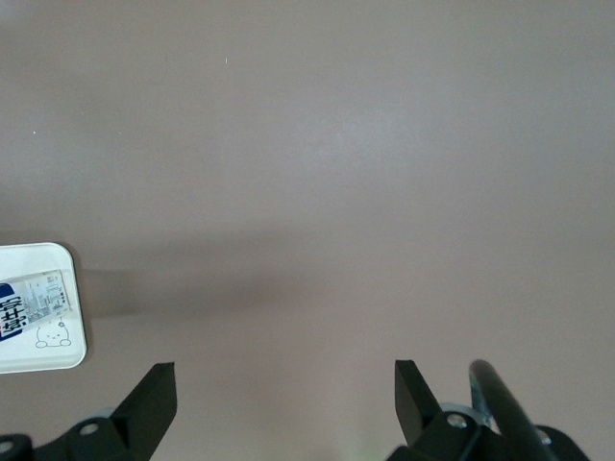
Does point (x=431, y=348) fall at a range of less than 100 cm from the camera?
yes

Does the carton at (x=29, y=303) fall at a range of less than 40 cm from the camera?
no

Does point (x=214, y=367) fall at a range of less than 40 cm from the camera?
no

